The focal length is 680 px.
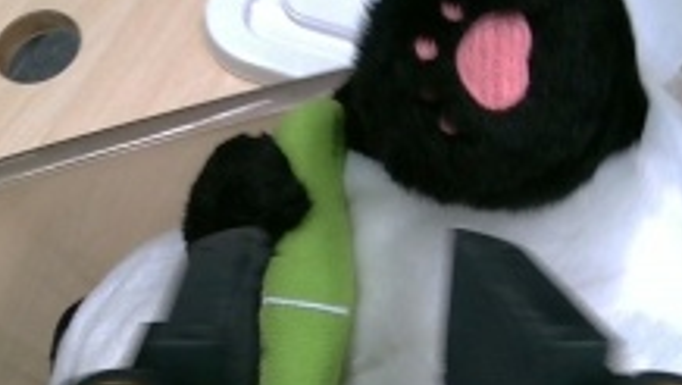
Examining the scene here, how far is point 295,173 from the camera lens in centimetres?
14.5

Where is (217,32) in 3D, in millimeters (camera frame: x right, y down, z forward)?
(-65, -82, 355)

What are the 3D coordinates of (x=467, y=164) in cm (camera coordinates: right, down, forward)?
(2.0, -0.4, 11.2)

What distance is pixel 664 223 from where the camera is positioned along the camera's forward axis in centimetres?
13.6

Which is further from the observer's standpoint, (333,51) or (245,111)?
(333,51)

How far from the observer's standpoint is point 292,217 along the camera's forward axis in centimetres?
14.1

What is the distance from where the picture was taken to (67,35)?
37.9 centimetres

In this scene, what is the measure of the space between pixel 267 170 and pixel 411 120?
1.63 inches

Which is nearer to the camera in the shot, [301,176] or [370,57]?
[370,57]

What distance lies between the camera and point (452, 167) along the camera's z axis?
0.11m

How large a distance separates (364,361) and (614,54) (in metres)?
0.07

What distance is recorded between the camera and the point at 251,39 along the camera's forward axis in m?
0.35

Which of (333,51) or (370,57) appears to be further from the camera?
(333,51)

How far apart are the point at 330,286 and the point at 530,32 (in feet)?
0.20

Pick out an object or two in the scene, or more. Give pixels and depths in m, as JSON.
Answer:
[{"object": "white belly", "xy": [398, 333], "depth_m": 0.136}, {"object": "green stalk", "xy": [311, 289], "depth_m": 0.137}]

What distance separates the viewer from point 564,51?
0.11 metres

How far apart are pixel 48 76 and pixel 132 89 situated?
5.2cm

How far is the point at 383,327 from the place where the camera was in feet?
0.46
